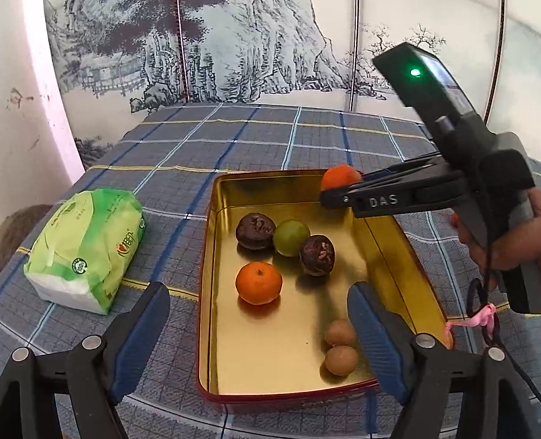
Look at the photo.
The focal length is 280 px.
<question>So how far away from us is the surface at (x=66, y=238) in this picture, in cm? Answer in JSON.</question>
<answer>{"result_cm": 20.6}</answer>
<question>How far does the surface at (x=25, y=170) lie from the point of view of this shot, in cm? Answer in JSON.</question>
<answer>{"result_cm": 66.5}</answer>
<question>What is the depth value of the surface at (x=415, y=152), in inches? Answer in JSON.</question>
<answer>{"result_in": 18.7}</answer>
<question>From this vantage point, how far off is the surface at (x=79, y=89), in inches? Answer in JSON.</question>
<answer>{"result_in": 27.1}</answer>
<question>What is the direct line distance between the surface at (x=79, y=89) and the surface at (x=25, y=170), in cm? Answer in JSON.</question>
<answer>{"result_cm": 34.8}</answer>
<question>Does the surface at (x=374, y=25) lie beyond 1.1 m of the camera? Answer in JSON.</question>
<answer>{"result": false}</answer>
